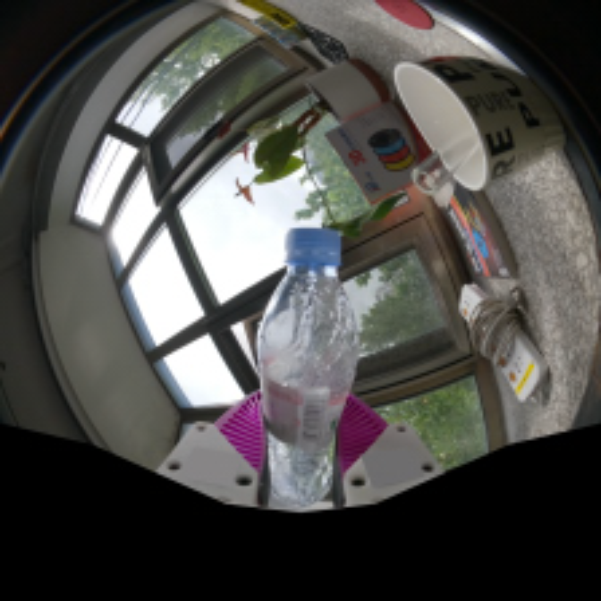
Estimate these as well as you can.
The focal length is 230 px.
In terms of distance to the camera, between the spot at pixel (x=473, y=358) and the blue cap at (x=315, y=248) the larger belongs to the spot at pixel (x=473, y=358).
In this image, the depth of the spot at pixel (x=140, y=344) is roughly 172 cm.
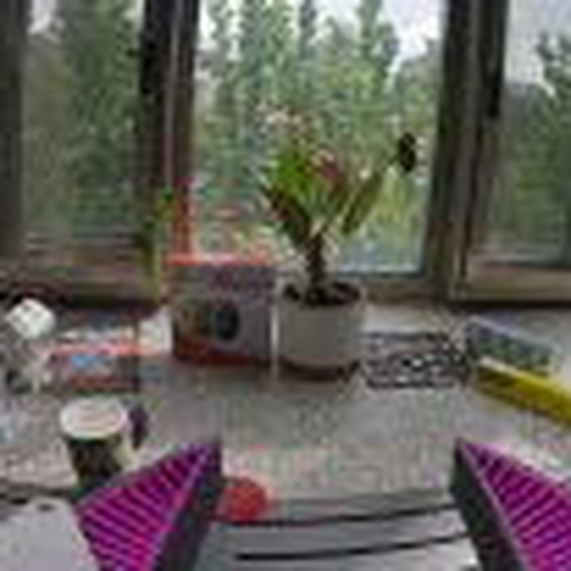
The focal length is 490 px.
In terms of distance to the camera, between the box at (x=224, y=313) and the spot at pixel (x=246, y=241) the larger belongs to the spot at pixel (x=246, y=241).
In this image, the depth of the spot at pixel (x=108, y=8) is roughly 99 cm.
